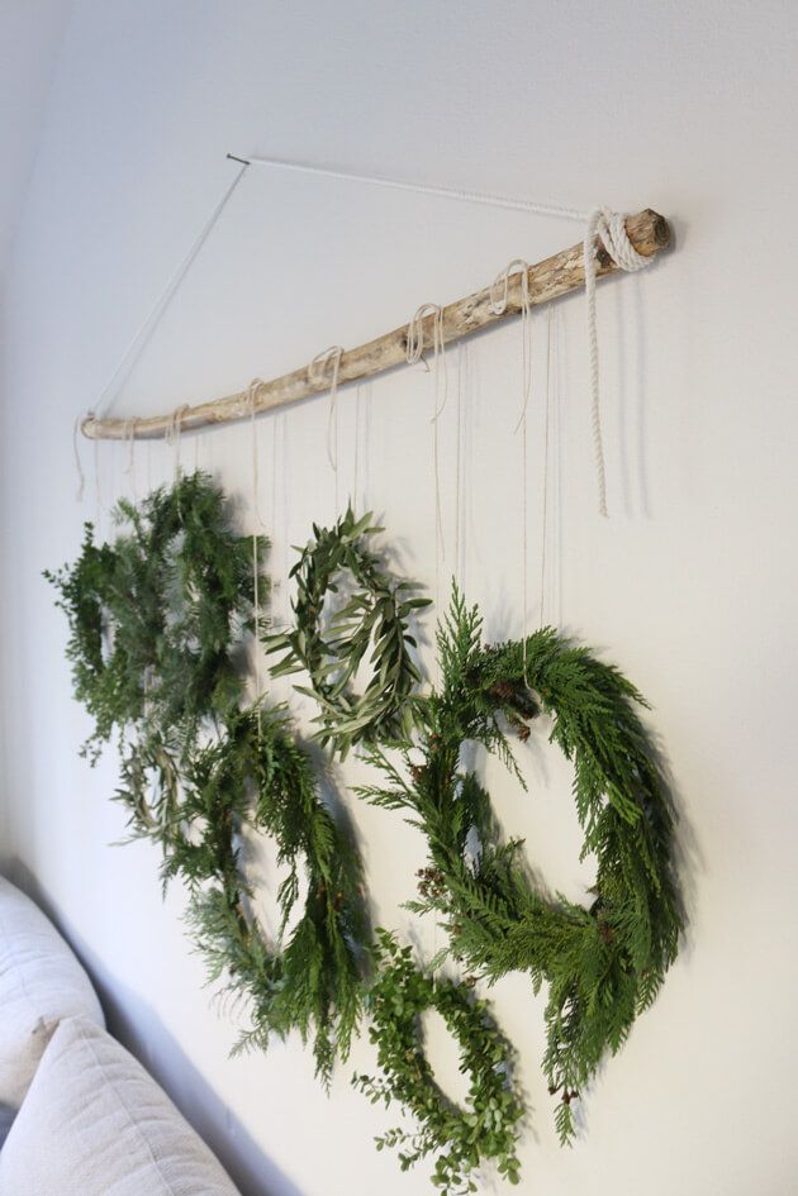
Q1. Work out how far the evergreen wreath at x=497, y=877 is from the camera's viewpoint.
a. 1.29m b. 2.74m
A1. a.

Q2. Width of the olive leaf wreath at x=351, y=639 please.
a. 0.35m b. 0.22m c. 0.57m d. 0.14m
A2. b.

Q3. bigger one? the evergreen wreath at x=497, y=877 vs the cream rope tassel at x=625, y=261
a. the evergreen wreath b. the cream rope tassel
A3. a.

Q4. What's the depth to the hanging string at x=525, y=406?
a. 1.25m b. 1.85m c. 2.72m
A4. a.

